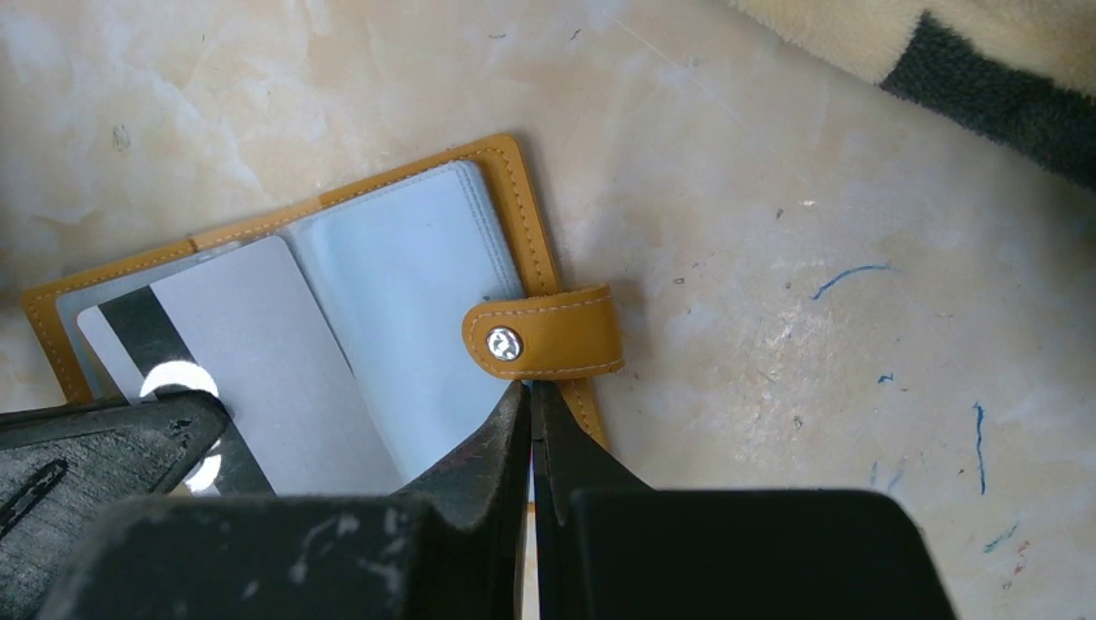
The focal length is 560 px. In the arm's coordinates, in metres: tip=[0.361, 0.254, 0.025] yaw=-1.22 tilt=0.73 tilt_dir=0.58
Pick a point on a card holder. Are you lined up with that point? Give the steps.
Card holder: at (565, 355)
Where the gripper would land if lowered vertically: (539, 382)
Error right in the picture ≈ 0.010 m
Error up in the picture ≈ 0.011 m
Picture right, in the arm's axes = (cos(yaw), sin(yaw)) = (cos(-1.22), sin(-1.22)) = (0.344, -0.939)
Picture up, in the arm's axes = (-sin(yaw), cos(yaw)) = (0.939, 0.344)
Move = error right × picture right + error up × picture up = 0.010 × (0.344, -0.939) + 0.011 × (0.939, 0.344) = (0.014, -0.006) m
Target = tip + move = (0.361, 0.254) + (0.014, -0.006) = (0.375, 0.248) m
Length of the move = √(0.014² + (-0.006)²) = 0.015 m
Lined up (within 0.02 m)? 0.015 < 0.02, so yes
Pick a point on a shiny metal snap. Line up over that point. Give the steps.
Shiny metal snap: at (504, 342)
Where the gripper would land if lowered vertically: (539, 382)
Error right in the picture ≈ -0.005 m
Error up in the picture ≈ 0.015 m
Picture right, in the arm's axes = (cos(yaw), sin(yaw)) = (cos(-1.22), sin(-1.22)) = (0.344, -0.939)
Picture up, in the arm's axes = (-sin(yaw), cos(yaw)) = (0.939, 0.344)
Move = error right × picture right + error up × picture up = -0.005 × (0.344, -0.939) + 0.015 × (0.939, 0.344) = (0.012, 0.010) m
Target = tip + move = (0.361, 0.254) + (0.012, 0.010) = (0.373, 0.264) m
Length of the move = √(0.012² + 0.010²) = 0.016 m
Lined up already (within 0.02 m)? 0.016 < 0.02, so yes
